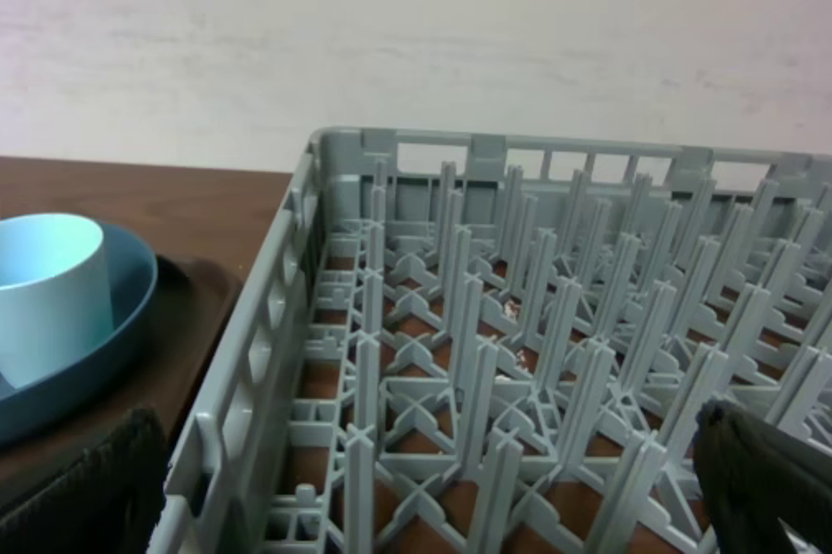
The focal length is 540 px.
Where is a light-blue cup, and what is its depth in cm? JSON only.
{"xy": [55, 305], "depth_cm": 27.1}
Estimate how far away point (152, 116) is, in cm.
58.0
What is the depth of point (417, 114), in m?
0.577
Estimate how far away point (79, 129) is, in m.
0.587
